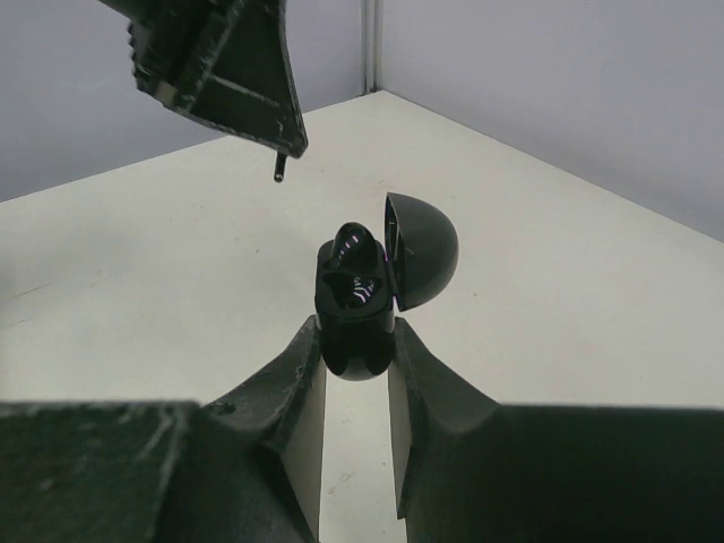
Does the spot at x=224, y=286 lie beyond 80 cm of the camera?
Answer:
no
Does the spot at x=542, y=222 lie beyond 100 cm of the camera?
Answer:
no
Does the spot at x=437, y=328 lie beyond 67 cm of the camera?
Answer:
no
